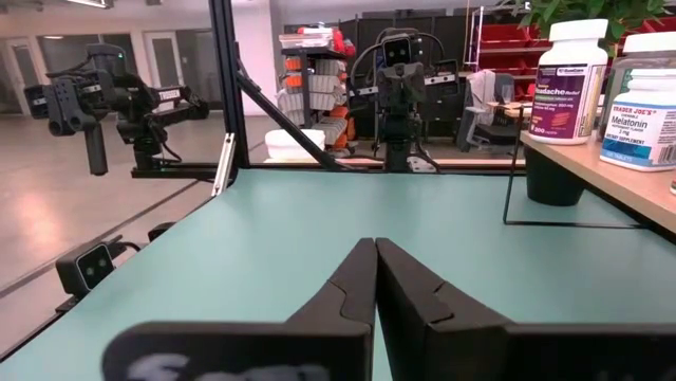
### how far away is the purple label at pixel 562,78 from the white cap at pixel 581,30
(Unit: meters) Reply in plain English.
Just about 0.050 metres.

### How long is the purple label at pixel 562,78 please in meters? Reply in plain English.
Looks like 0.078 metres.

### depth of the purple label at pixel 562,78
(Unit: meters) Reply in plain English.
It's about 0.365 metres away.

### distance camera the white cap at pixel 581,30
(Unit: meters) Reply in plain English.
Approximately 0.354 metres.

